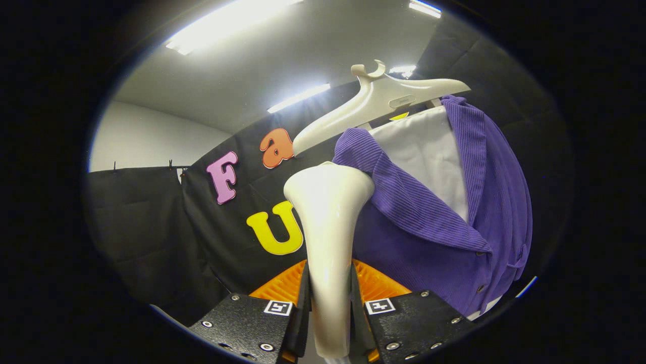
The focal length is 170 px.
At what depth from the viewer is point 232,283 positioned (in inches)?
30.49

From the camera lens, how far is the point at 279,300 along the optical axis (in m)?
0.071

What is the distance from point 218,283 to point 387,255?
45.77 inches

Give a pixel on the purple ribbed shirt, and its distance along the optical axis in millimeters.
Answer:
(429,222), 169 millimeters

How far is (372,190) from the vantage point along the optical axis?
6.97 inches

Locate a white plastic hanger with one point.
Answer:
(373,101)

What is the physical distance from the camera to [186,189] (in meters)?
0.876

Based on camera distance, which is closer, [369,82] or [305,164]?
[369,82]

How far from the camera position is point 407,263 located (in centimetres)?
18.6

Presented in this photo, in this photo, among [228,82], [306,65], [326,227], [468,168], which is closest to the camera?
[326,227]

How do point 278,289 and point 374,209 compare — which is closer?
point 278,289

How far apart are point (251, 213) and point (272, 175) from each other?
0.279m

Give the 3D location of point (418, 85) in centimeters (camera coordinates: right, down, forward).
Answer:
(15.6, -20.5, 20.0)

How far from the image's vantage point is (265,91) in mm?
1862

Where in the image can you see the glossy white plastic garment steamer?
(329, 227)

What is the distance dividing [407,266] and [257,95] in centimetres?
260.6

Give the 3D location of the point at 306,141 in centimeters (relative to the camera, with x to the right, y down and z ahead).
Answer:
(-3.4, -8.4, 24.7)

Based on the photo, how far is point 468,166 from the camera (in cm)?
15.8

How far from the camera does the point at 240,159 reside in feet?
2.952

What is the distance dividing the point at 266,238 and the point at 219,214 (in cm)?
35.8
